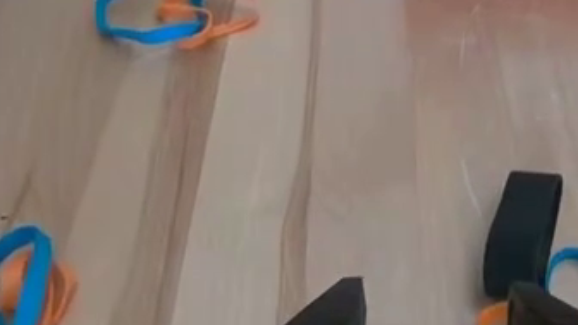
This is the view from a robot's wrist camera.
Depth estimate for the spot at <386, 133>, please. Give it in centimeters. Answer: 25.7 centimeters.
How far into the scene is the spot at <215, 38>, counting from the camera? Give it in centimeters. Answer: 30.4 centimeters.
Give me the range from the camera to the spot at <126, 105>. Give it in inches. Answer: 11.0 inches.
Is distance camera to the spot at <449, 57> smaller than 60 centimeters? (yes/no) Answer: Yes.
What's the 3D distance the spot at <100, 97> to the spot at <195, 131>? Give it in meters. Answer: 0.051 meters.
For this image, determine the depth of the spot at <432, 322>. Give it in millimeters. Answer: 200 millimeters.
